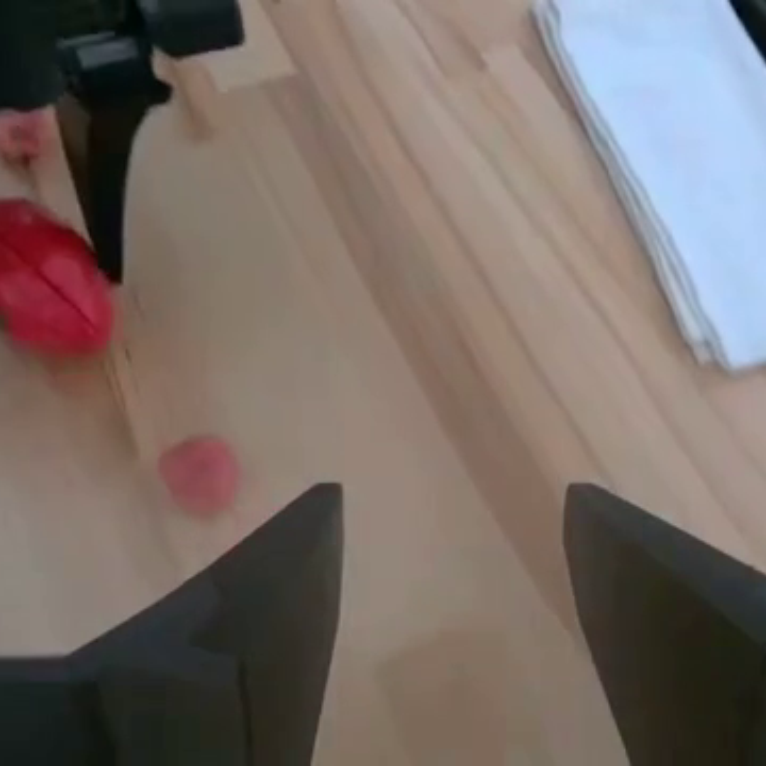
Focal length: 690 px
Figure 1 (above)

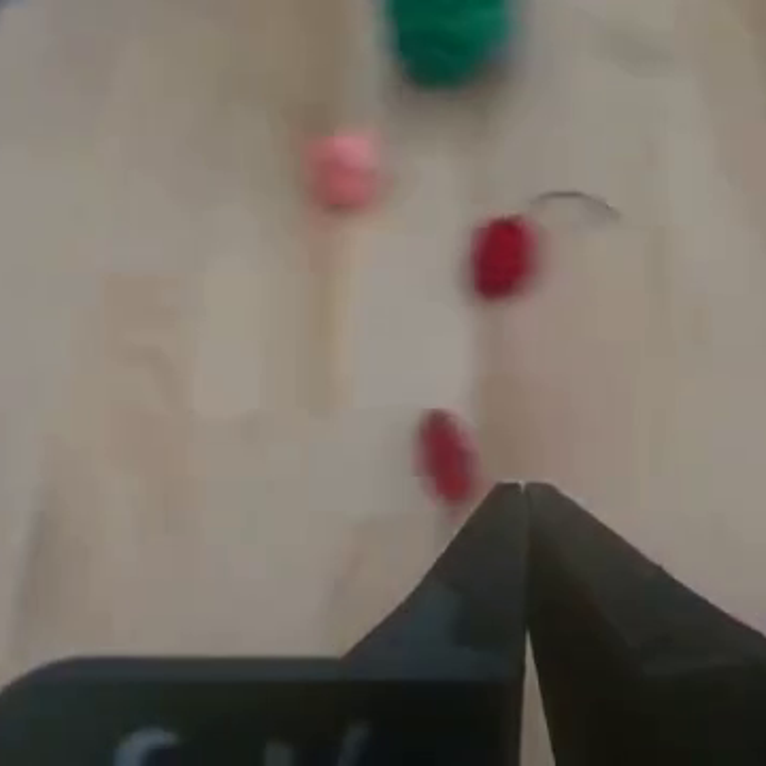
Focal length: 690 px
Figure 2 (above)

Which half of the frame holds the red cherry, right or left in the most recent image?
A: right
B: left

A

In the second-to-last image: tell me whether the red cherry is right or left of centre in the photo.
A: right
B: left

B

